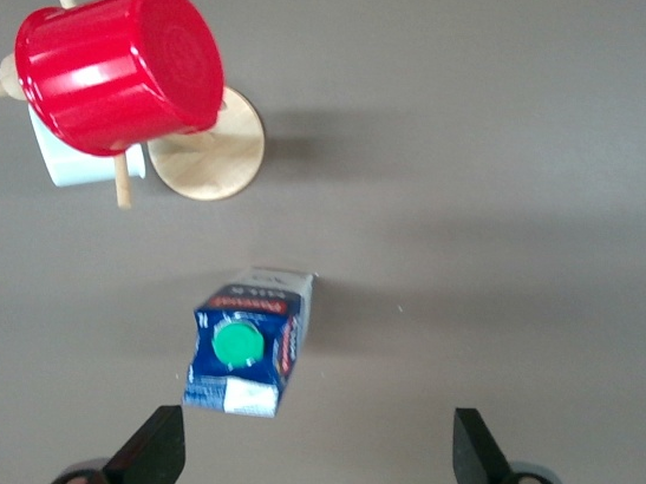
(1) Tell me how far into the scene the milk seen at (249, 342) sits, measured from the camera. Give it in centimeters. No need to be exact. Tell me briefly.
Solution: From the viewpoint of this photo, the milk seen at (249, 342) is 33 centimeters away.
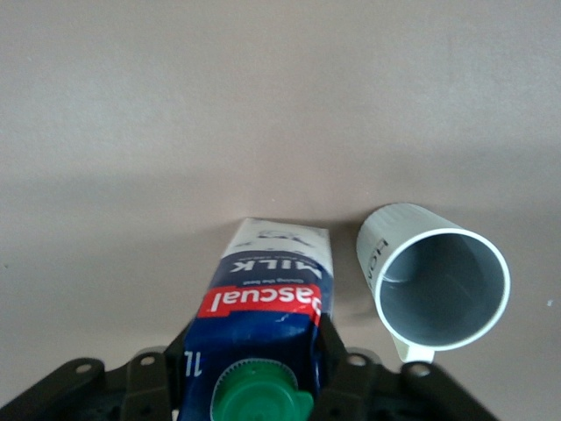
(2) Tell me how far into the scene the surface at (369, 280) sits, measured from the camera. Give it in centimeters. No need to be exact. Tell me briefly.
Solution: From the viewpoint of this photo, the surface at (369, 280) is 24 centimeters away.
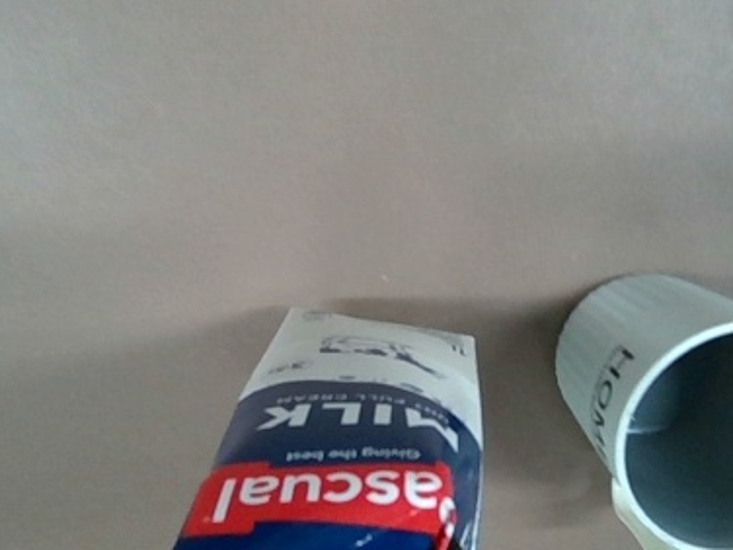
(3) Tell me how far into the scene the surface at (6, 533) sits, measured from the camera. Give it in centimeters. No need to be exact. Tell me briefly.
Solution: From the viewpoint of this photo, the surface at (6, 533) is 35 centimeters away.
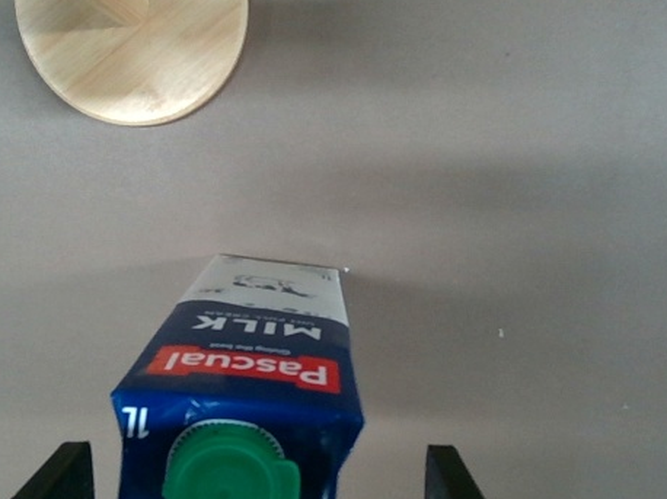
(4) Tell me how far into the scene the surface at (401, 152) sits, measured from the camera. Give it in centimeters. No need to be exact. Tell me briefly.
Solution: From the viewpoint of this photo, the surface at (401, 152) is 33 centimeters away.
